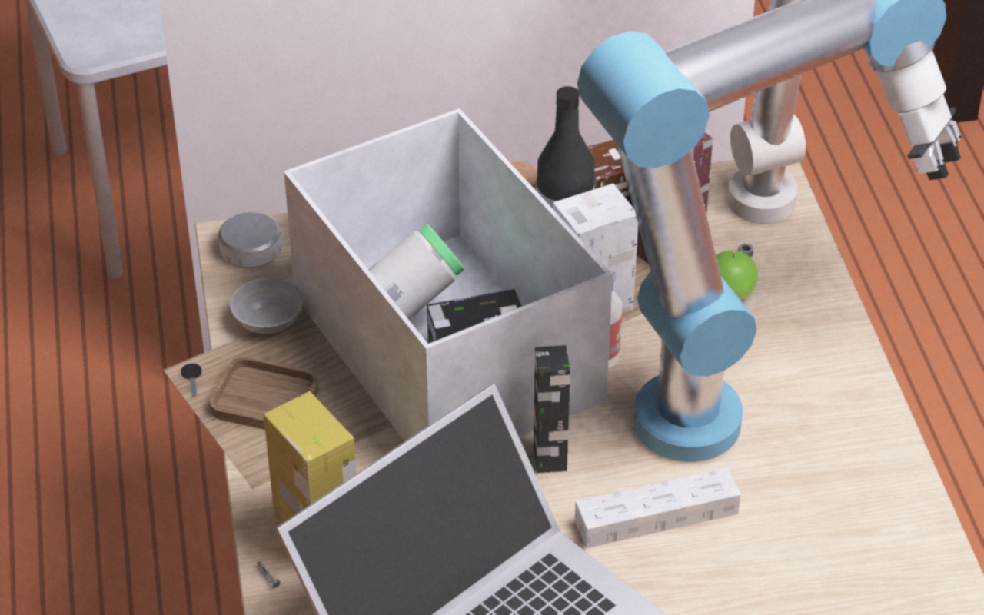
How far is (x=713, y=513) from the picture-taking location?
2.70 m

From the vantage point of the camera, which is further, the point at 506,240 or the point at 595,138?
the point at 595,138

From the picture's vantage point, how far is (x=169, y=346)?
3830 mm

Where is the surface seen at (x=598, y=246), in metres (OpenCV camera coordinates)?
(0.138, -0.079, 2.871)

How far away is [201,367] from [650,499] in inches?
24.85

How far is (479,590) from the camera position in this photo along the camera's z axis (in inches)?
102.85

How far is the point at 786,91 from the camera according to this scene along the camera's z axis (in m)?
2.96

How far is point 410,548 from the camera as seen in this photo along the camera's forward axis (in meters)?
2.56

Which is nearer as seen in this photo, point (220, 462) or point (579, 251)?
point (579, 251)

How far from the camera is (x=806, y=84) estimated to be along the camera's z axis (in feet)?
14.34

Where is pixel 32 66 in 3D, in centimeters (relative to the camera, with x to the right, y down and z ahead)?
(-91.6, -48.1, 441.9)

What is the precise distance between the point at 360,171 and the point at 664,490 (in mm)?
598

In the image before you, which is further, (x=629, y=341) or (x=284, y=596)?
(x=629, y=341)

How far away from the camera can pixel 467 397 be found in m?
2.71

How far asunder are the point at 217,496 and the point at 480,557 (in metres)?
1.05

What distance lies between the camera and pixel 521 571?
2633 mm

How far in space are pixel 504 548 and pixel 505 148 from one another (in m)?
1.02

